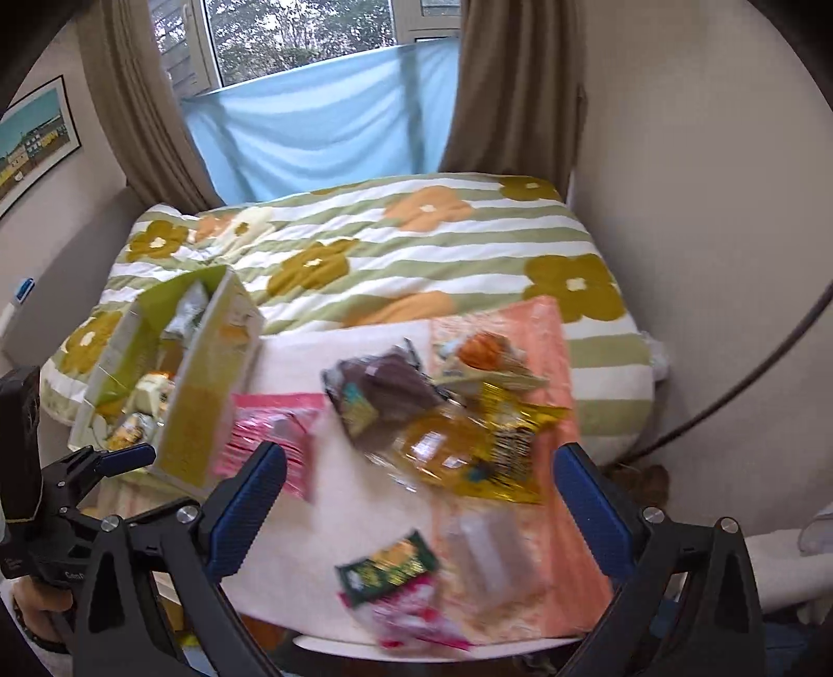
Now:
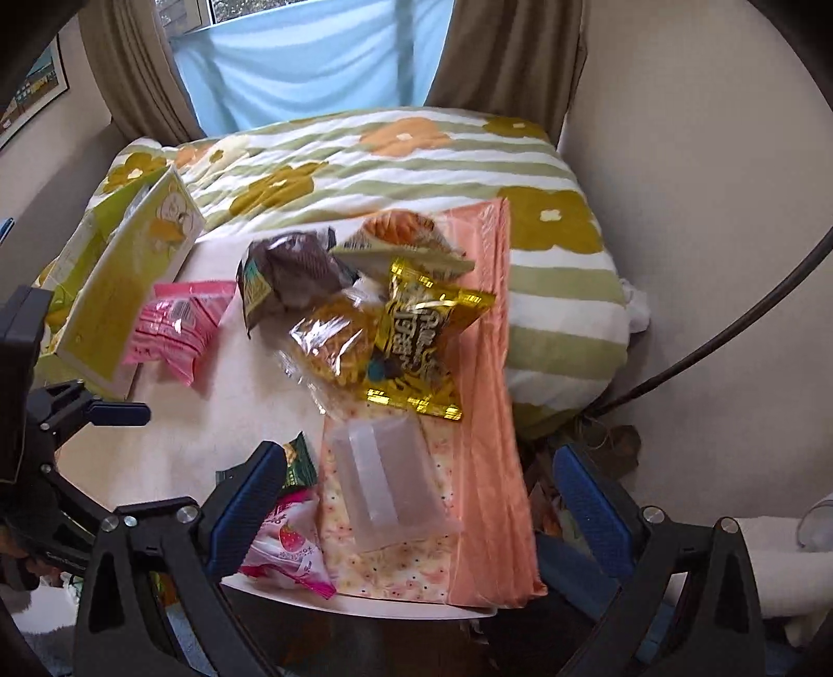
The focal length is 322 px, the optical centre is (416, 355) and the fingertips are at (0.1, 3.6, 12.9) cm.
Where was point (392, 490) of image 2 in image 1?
[504, 565]
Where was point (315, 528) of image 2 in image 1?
[437, 600]
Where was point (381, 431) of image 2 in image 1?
[490, 524]
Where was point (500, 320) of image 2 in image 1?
[569, 424]
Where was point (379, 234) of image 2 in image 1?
[471, 362]
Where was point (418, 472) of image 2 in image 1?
[519, 549]
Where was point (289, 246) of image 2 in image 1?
[387, 372]
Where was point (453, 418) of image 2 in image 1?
[536, 502]
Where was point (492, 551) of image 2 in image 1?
[581, 596]
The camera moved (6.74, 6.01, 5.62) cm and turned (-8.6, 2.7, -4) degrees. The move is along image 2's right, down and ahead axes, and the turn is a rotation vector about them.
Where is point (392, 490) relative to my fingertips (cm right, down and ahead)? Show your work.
Same point in image 1: (504, 565)
Lens distortion: too large to triangulate
Estimated depth ≈ 19.8 cm
Right of the camera ≈ -1.6 cm
Down from the camera ≈ 8.9 cm
Offset = (right, down, depth) - fingertips = (-1.6, 8.9, 19.8) - (0.1, 3.6, 12.9) = (-1.7, 5.3, 6.9) cm
If I closed now, would that point be between the fingertips? no
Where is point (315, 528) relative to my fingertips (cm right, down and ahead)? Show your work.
Same point in image 1: (437, 600)
Lens distortion: too large to triangulate
Estimated depth ≈ 20.3 cm
Right of the camera ≈ -7.4 cm
Down from the camera ≈ 12.7 cm
Offset = (right, down, depth) - fingertips = (-7.4, 12.7, 20.3) - (0.1, 3.6, 12.9) = (-7.5, 9.1, 7.4) cm
If I closed now, would that point be between the fingertips? no
